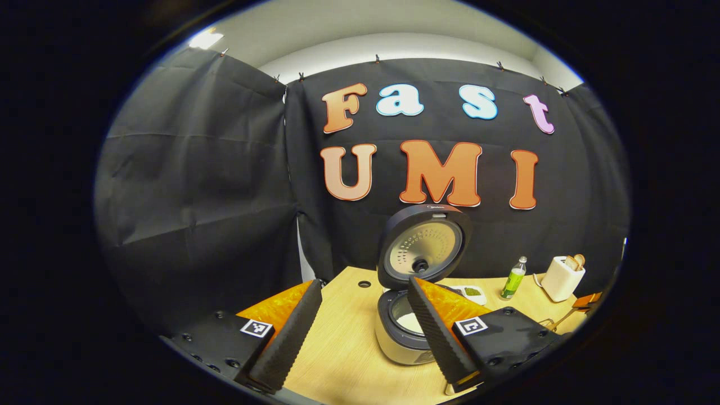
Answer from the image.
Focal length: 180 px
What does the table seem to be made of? Light-coloured wood
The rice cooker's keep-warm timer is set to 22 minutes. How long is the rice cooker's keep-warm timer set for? 22 minutes
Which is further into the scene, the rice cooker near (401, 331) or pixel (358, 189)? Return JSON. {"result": "pixel (358, 189)"}
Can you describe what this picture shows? A fisheye view shows two black and orange gripper fingers over a light table with an open rice cooker, a green bottle and a white appliance, with colourful letters on a black curtain behind.
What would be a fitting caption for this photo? A gripper reaches toward an open rice cooker on a table in front of a black curtain reading "Fast UMI".
